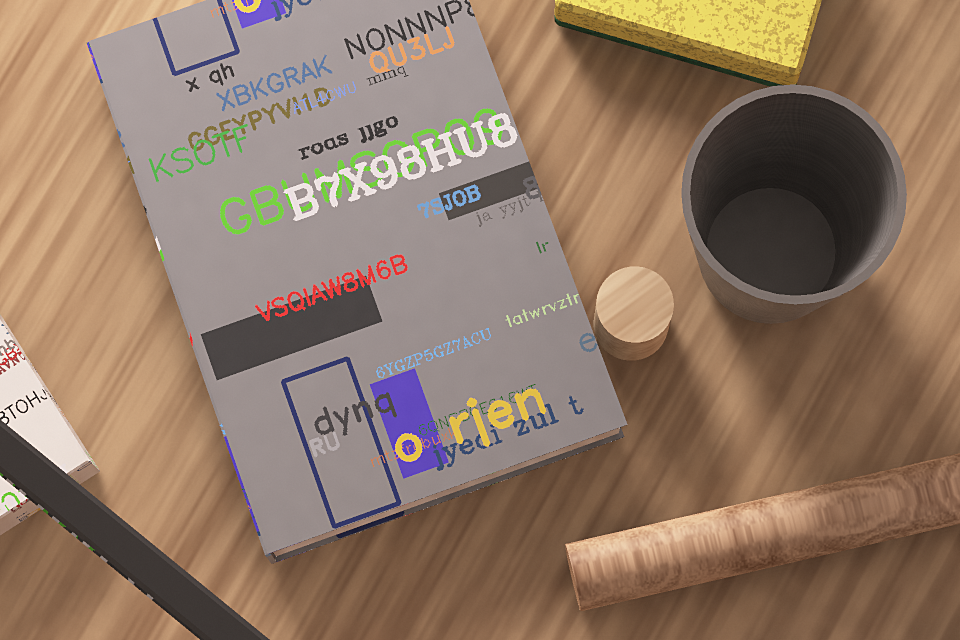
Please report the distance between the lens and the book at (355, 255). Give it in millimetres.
1116 millimeters
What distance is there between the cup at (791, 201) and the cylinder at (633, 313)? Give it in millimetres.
85 millimeters
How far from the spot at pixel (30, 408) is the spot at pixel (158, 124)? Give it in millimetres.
114 millimeters
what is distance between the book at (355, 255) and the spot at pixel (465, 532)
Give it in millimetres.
110 millimeters
